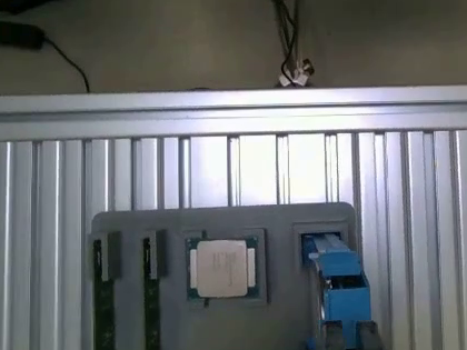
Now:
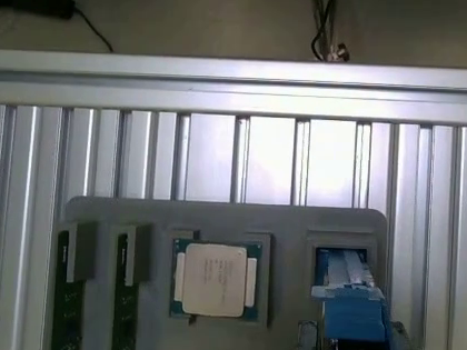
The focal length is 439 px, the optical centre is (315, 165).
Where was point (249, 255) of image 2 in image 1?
[248, 246]
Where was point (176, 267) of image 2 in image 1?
[189, 261]
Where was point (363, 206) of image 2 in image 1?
[335, 200]
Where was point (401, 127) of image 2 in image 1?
[361, 135]
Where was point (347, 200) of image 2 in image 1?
[322, 196]
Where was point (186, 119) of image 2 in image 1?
[185, 142]
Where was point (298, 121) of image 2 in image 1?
[278, 137]
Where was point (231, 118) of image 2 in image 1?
[223, 138]
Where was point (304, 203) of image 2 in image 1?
[288, 202]
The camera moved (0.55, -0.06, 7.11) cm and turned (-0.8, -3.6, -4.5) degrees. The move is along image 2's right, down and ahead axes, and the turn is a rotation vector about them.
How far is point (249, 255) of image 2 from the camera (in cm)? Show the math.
In image 1: (248, 246)
Lens distortion: small
Without the rotation = (248, 246) rotated by (0.8, 3.6, 4.5) degrees = (270, 235)
Parallax in x = 270 - 249 = 21 px
Pixels from centre = 270 - 315 = -45 px
Depth = (focal length * move right - pixels from centre * move ahead) / parallax = (439 * 0.55 - (-45) * 7.11) / 21 = (241.45 - (-319.95)) / 21 = 561.4 / 21 = 26.7 cm
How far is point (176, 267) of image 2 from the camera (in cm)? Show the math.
In image 1: (189, 261)
Lens distortion: small
Without the rotation = (189, 261) rotated by (0.8, 3.6, 4.5) degrees = (212, 244)
Parallax in x = 212 - 176 = 36 px
Pixels from centre = 212 - 315 = -103 px
Depth = (focal length * move right - pixels from centre * move ahead) / parallax = (439 * 0.55 - (-103) * 7.11) / 36 = (241.45 - (-732.33)) / 36 = 973.78 / 36 = 27.0 cm
